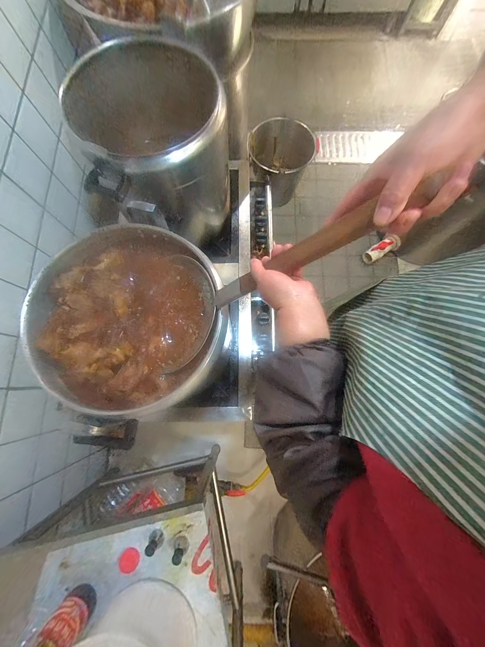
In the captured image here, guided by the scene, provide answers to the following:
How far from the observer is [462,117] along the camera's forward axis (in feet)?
0.663

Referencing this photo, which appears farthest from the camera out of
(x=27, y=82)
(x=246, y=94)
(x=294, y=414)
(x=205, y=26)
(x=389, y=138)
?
(x=389, y=138)

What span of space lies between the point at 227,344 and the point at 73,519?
867 mm

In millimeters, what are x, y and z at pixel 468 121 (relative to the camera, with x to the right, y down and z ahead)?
(191, -171, 203)

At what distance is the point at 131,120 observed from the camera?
35.36 inches

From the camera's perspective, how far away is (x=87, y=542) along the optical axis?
53.5 centimetres

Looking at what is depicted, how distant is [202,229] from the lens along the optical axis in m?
1.022

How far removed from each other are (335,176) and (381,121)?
62.2 centimetres

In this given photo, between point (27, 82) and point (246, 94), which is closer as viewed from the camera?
point (27, 82)

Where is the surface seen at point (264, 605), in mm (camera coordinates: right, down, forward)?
(99, 1265, 1078)

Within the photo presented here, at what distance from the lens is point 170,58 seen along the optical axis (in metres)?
0.764

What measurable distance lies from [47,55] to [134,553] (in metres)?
1.611

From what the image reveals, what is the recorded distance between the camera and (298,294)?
32.3 cm

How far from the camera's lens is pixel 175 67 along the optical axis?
2.581 ft

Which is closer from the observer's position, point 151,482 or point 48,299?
point 48,299

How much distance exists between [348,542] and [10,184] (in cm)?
113.4

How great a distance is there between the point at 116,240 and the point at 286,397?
23.45 inches

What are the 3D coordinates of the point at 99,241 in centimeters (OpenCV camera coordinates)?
(-36.7, -21.0, 61.6)

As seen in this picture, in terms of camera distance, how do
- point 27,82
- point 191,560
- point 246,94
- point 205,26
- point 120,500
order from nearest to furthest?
point 191,560
point 27,82
point 205,26
point 120,500
point 246,94

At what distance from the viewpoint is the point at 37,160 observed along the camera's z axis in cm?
83.6

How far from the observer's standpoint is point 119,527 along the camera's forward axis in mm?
546

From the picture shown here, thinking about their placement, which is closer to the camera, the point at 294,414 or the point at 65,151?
the point at 294,414

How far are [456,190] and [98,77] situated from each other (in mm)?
1087
